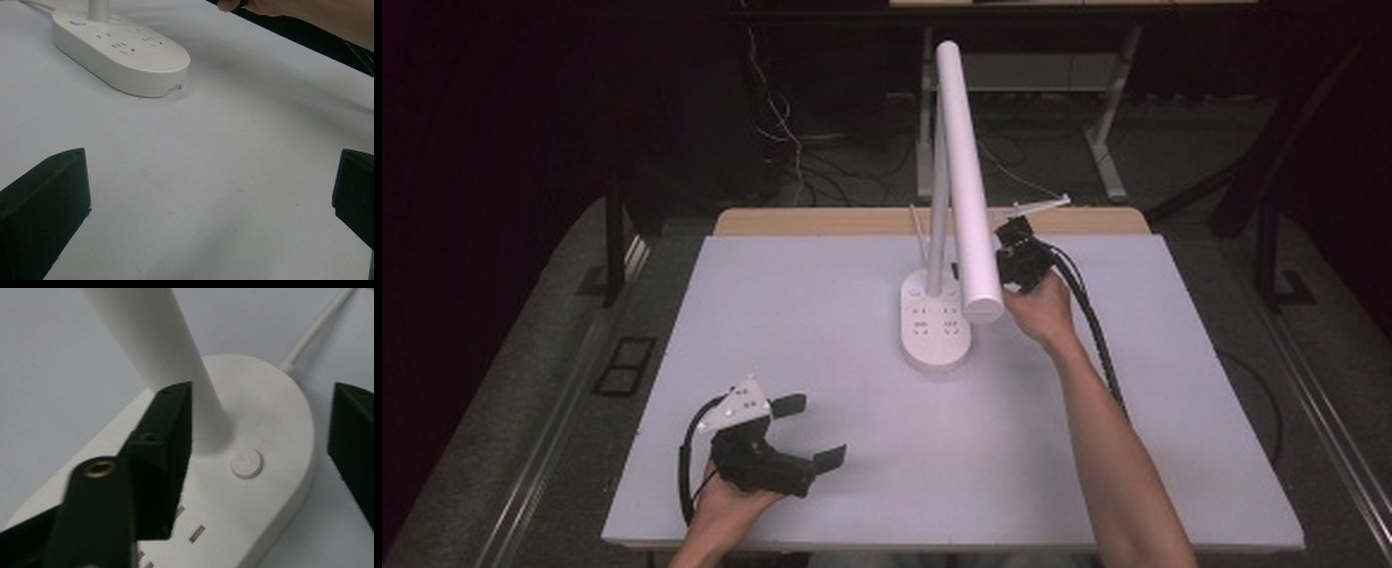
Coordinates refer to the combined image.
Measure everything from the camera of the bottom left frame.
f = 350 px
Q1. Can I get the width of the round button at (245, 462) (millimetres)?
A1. 14

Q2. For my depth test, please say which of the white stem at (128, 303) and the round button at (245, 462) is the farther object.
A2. round button

